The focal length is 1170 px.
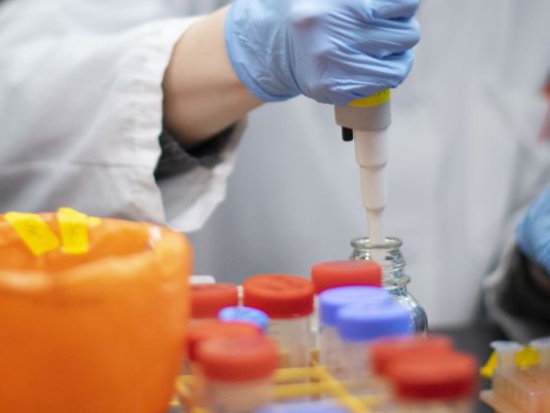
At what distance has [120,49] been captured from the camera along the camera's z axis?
3.98ft

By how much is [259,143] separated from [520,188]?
1.20 ft

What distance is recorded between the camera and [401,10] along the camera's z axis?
993 mm

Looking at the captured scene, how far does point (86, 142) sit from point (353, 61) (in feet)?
1.17

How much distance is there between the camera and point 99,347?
0.65 metres

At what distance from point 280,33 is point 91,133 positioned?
0.27 metres

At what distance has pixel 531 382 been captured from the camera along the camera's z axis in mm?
892

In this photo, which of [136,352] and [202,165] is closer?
[136,352]

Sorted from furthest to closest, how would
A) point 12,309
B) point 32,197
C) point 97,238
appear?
point 32,197
point 97,238
point 12,309

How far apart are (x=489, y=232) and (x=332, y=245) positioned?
0.21 meters

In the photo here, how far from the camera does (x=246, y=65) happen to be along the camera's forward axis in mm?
1093

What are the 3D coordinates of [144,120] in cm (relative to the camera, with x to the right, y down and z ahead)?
(-13, -9, 118)

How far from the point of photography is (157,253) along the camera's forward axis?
2.21 ft

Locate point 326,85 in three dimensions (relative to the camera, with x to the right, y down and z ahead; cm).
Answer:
(4, -10, 100)

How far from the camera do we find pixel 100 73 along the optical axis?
122 cm

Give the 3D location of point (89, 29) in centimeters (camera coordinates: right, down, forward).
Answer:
(-22, -21, 142)

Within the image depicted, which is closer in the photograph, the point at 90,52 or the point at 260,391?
the point at 260,391

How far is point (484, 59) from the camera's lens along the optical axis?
156 cm

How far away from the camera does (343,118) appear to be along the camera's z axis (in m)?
1.02

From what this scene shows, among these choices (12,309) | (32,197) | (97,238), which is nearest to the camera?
(12,309)

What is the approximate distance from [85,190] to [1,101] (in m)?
0.19

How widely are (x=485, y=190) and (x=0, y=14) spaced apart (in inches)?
26.3

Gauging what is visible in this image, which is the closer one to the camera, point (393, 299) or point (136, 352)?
point (136, 352)
